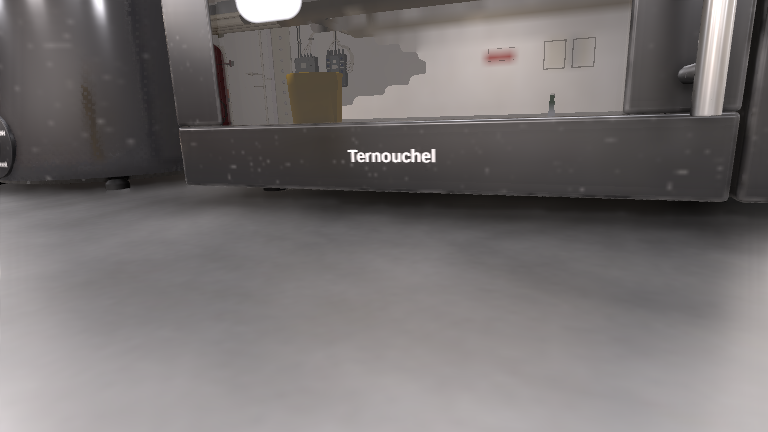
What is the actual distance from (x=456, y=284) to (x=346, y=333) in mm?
56

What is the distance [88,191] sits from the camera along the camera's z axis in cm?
45.1

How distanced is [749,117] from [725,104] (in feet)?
0.04

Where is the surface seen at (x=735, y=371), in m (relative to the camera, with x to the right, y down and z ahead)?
(0.091, 0.040, 0.116)

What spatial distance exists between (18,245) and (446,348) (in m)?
0.27

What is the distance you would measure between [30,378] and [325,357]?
0.268 ft

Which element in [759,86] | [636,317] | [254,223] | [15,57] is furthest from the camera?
[15,57]

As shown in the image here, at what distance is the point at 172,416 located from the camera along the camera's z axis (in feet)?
0.35

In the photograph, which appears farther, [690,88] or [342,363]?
[690,88]

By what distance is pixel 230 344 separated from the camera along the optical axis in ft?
0.46

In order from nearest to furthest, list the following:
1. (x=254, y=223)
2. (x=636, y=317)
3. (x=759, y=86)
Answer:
(x=636, y=317) → (x=759, y=86) → (x=254, y=223)

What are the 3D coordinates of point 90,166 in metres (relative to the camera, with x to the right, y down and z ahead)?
(-0.286, -0.048, 0.436)

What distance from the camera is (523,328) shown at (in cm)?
14.2

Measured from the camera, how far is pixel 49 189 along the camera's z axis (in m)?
0.47

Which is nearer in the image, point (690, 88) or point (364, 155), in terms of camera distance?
point (690, 88)

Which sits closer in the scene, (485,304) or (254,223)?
(485,304)

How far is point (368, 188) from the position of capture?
313 mm

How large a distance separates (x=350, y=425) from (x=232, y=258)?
14.2cm

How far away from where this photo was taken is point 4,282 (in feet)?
0.66

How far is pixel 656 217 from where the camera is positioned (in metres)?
0.27

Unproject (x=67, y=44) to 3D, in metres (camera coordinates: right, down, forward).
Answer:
(-0.290, -0.157, 0.409)

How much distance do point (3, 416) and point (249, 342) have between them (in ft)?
0.20

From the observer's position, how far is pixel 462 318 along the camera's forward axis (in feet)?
0.49
